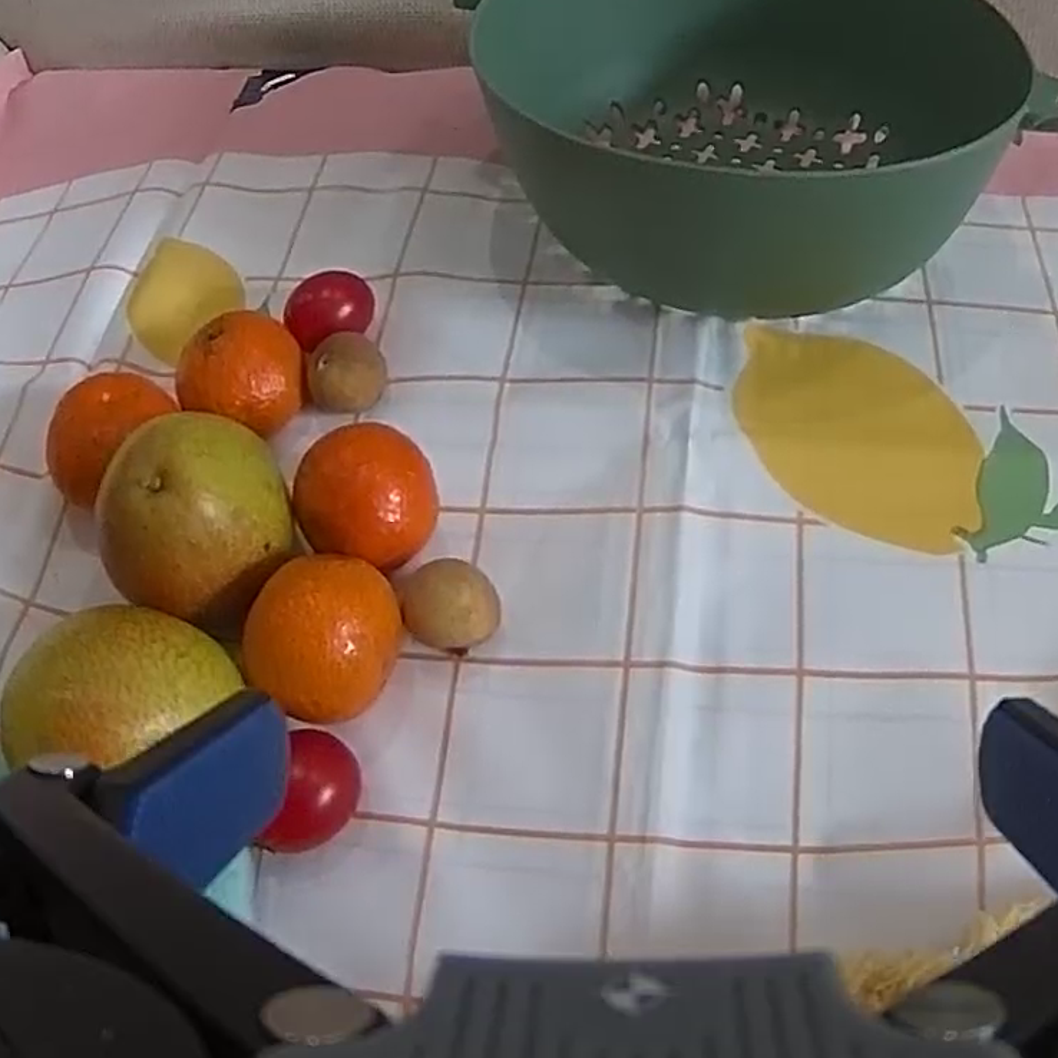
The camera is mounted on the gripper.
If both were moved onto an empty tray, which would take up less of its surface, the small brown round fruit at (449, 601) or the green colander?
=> The small brown round fruit.
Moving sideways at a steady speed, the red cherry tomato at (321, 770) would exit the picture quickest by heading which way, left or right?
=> Left.
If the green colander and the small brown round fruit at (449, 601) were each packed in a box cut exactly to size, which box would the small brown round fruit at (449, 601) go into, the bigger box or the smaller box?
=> The smaller box.
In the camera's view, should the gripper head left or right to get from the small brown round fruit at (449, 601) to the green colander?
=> Right.
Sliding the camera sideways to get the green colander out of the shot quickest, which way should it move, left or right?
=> Left.
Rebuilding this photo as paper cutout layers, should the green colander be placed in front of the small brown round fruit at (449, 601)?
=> No.
